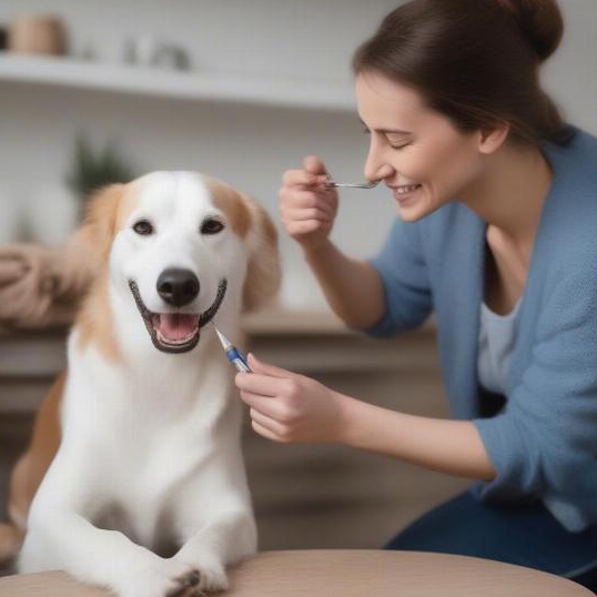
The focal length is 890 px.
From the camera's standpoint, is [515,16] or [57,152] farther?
[57,152]

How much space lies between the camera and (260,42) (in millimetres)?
2463

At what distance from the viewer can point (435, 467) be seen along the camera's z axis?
104 centimetres

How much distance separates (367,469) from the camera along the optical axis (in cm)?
171

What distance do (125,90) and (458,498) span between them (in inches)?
52.9

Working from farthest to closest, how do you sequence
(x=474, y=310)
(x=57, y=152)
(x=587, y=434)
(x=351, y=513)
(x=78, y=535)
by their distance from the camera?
1. (x=57, y=152)
2. (x=351, y=513)
3. (x=474, y=310)
4. (x=587, y=434)
5. (x=78, y=535)

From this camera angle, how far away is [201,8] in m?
2.39

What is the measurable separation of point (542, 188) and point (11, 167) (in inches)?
61.6

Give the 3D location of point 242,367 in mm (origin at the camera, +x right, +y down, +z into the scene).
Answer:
(-58, 72, 913)

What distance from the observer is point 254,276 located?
1054 mm

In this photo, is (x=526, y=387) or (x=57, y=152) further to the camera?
(x=57, y=152)

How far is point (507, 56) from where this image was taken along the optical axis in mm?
1028

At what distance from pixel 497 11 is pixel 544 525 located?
2.31 feet

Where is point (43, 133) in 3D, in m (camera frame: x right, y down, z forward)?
(-0.67, -0.43, 2.31)

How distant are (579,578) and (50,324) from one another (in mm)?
847

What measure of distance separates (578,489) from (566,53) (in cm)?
196

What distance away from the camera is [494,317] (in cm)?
123

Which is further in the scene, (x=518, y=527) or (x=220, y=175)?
(x=220, y=175)

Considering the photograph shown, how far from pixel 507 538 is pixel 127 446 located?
1.91ft

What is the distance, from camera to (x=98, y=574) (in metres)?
0.83

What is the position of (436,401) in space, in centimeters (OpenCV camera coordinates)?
(28, 21, 181)

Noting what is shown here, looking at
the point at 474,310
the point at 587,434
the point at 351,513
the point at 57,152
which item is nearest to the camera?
the point at 587,434

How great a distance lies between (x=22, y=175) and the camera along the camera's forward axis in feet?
7.55
